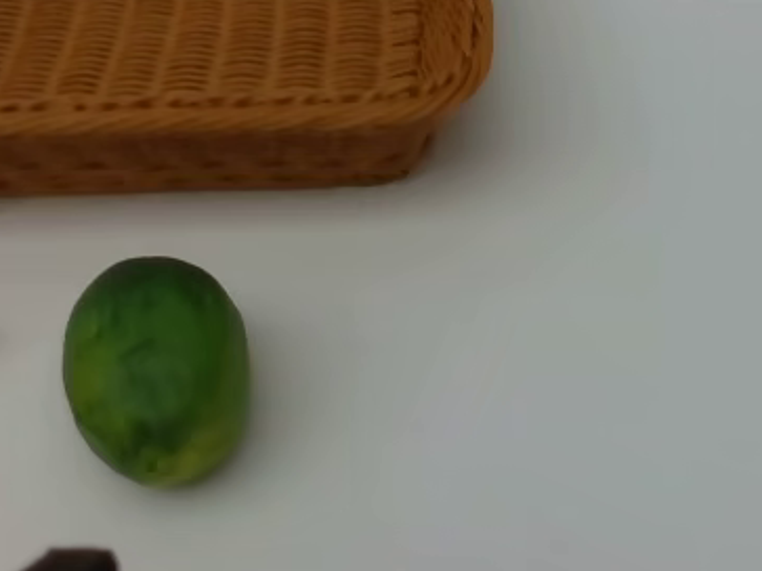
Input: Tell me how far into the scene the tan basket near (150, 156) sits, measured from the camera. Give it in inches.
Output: 20.3
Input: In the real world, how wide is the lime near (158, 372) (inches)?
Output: 2.3
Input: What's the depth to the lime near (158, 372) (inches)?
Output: 16.3
